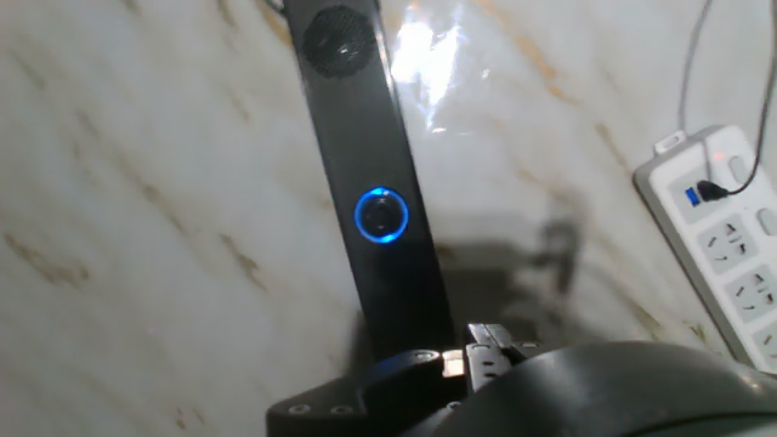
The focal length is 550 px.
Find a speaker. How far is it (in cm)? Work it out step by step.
Position in the image: (335, 28)
Endpoints: (329, 182), (413, 163)
Size in the image = √((413 - 329)² + (182 - 163)²) = 86 px
Real size ≈ 5.8 cm
Depth = focal length · real size / size in the image = 550 · 5.8 / 86 = 37.1 cm
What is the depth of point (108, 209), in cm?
43.4
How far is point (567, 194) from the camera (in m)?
0.417
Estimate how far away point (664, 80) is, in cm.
40.2
